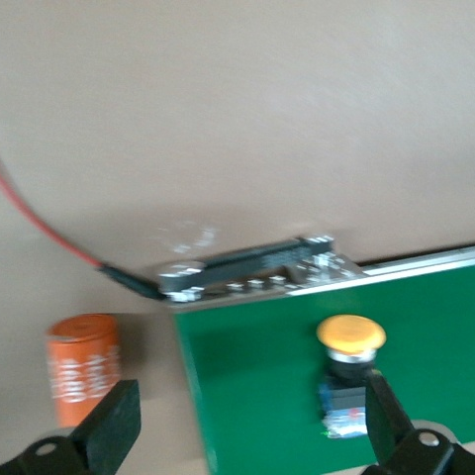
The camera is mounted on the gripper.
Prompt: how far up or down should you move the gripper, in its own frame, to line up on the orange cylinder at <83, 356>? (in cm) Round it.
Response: You'd move 3 cm down.

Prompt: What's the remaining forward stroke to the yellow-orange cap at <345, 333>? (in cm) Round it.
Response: 9 cm.

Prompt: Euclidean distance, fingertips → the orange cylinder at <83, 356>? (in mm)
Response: That's about 175 mm.

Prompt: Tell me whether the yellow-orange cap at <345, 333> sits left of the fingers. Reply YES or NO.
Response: NO

